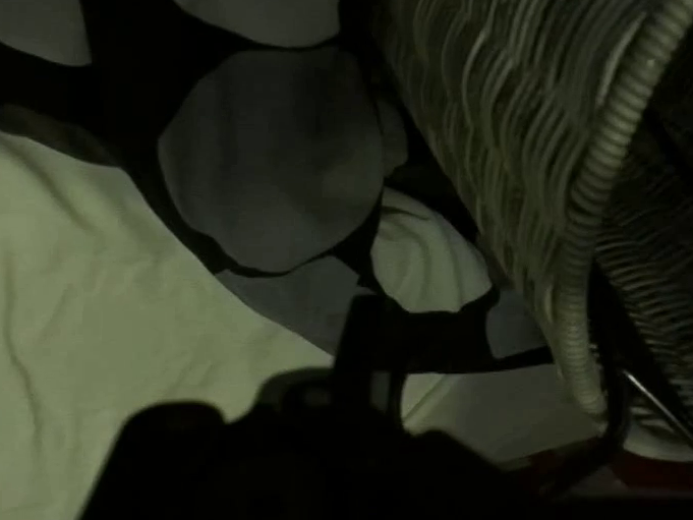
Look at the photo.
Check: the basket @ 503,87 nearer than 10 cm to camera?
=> No
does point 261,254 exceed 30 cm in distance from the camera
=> Yes
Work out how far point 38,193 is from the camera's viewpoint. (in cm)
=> Around 40.6 cm
